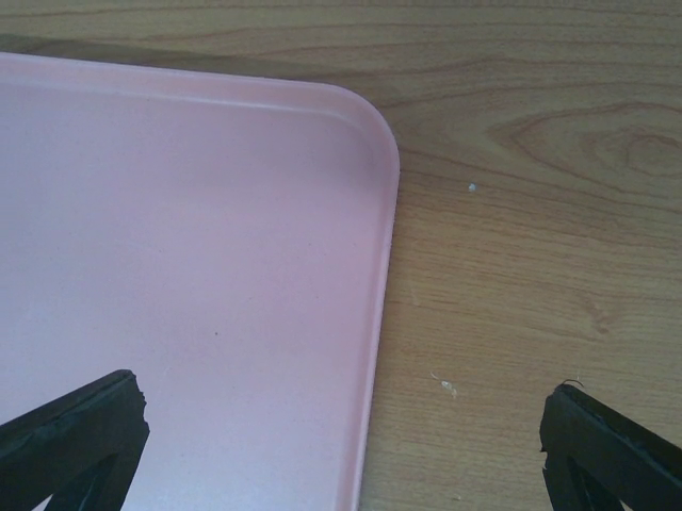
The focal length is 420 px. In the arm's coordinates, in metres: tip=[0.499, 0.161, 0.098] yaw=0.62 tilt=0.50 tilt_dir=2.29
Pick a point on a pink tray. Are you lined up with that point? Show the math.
Pink tray: pixel (197, 218)
Going straight down, the gripper lands at: (357, 344)
Offset right in the picture ≈ -0.070 m
Offset up in the picture ≈ 0.054 m
Picture right, in the arm's axes = (cos(yaw), sin(yaw)) = (cos(0.62), sin(0.62)) = (0.814, 0.581)
Picture up, in the arm's axes = (-sin(yaw), cos(yaw)) = (-0.581, 0.814)
Move = offset right × picture right + offset up × picture up = -0.070 × (0.814, 0.581) + 0.054 × (-0.581, 0.814) = (-0.088, 0.003) m
Goal = tip + move = (0.499, 0.161) + (-0.088, 0.003) = (0.411, 0.164) m
Length of the move = √((-0.088)² + 0.003²) = 0.088 m
Lined up (within 0.02 m)? 0.088 ≥ 0.02, so no
